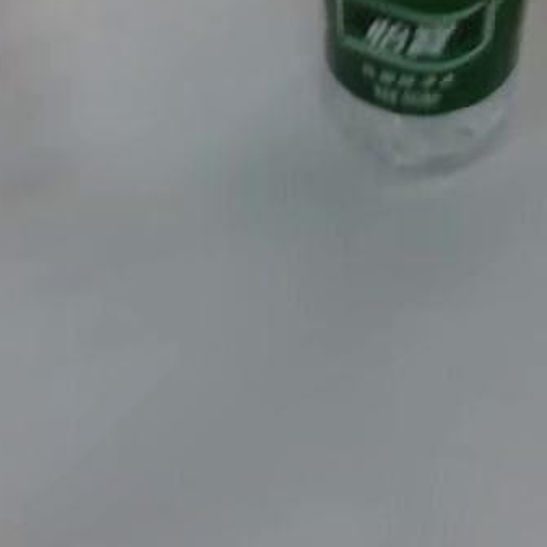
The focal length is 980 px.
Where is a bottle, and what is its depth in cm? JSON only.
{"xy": [422, 23], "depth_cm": 26.5}
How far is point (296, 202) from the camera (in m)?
0.318
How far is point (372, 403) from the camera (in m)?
0.281
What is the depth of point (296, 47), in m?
0.353
